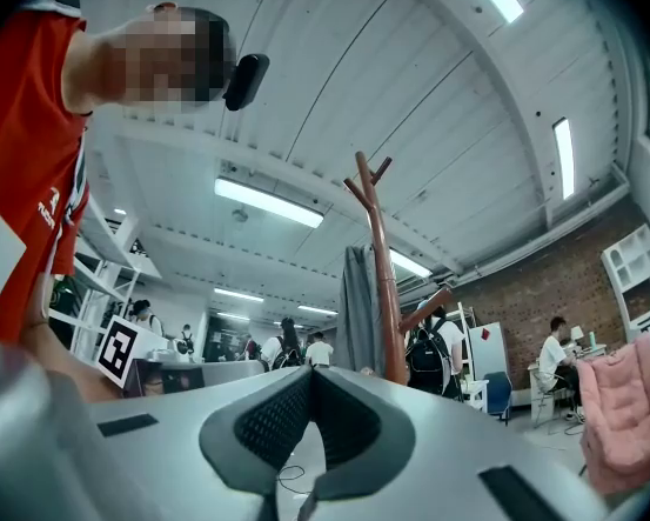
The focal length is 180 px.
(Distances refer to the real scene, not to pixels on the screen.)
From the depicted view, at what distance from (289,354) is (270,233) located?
71.51 inches

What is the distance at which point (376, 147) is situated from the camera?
60.62 inches

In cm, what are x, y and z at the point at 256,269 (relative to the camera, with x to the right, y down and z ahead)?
(-141.4, 18.6, 353.3)

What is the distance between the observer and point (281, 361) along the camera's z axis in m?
1.428

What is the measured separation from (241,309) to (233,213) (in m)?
3.302

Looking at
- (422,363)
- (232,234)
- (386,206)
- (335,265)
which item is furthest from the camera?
(335,265)

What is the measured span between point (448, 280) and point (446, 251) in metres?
0.670

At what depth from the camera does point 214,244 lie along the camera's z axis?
285.7cm

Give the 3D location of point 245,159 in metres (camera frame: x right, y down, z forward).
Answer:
(-0.741, -0.968, 1.482)

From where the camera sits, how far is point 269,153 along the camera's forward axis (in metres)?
1.598

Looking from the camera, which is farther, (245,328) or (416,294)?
(245,328)

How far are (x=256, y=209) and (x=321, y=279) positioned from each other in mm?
2078

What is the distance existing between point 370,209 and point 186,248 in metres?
3.706

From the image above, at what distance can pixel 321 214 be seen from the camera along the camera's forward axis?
1.863 metres

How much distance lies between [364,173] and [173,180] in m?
2.475

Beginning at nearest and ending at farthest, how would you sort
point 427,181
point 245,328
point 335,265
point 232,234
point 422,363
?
point 422,363 → point 427,181 → point 232,234 → point 335,265 → point 245,328

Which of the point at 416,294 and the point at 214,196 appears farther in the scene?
the point at 416,294

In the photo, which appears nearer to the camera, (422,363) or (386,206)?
(422,363)

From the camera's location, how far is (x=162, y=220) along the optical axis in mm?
2283

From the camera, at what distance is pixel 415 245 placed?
2469 millimetres

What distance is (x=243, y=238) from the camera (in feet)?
8.985

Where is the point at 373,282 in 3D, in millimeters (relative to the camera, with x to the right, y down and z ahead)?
(89, 41, 322)

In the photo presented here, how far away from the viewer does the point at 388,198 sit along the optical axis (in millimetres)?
2045
